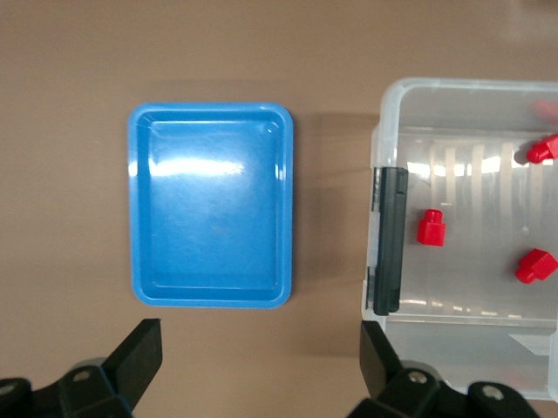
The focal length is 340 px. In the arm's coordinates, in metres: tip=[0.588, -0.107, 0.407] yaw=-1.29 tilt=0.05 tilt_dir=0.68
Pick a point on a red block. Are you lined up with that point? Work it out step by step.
Red block: at (431, 228)
Going straight down, the gripper lands at: (280, 239)
Gap right in the image: about 0.240 m
Gap up in the image: about 0.015 m
Image right, in the arm's axes = (cos(yaw), sin(yaw)) = (cos(-1.29), sin(-1.29)) = (0.277, -0.961)
Image up, in the arm's axes = (-sin(yaw), cos(yaw)) = (0.961, 0.277)
Move = gap right * image right + gap up * image up = 0.240 * (0.277, -0.961) + 0.015 * (0.961, 0.277) = (0.081, -0.226) m
Goal = tip + move = (0.588, -0.107) + (0.081, -0.226) = (0.669, -0.333) m
Length of the move = sqrt(0.081^2 + (-0.226)^2) = 0.240 m
Lined up (within 0.02 m)? 0.240 >= 0.02, so no
